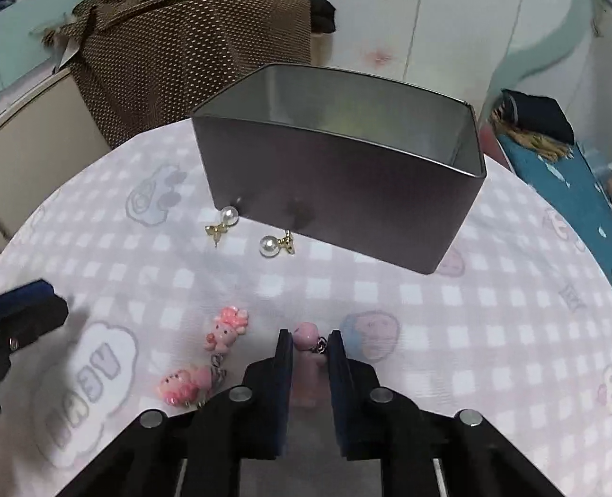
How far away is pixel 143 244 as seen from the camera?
16.4 centimetres

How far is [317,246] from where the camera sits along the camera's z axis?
0.532 feet

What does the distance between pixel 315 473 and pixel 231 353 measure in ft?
0.213

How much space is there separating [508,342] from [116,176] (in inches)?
12.19

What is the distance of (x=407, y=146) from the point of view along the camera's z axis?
0.193 metres

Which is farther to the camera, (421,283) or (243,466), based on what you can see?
(421,283)

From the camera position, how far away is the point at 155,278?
14.9 centimetres

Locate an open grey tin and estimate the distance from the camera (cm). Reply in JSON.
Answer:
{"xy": [336, 181], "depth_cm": 12.8}

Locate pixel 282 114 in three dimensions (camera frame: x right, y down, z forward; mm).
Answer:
(-18, -105, 211)

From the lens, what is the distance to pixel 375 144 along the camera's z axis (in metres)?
0.107

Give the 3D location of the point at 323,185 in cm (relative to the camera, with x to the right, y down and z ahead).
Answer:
(0.8, -2.9, 13.3)

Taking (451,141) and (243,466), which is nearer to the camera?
(243,466)

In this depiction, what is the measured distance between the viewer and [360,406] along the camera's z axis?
0.073 meters

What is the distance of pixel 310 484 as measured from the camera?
8.8cm

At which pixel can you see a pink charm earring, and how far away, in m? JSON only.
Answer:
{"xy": [307, 338], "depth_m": 0.123}

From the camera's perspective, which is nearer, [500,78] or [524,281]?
[524,281]

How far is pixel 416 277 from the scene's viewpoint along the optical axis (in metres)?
0.150

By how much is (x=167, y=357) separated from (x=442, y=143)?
210 millimetres

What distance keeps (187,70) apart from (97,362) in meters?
0.544
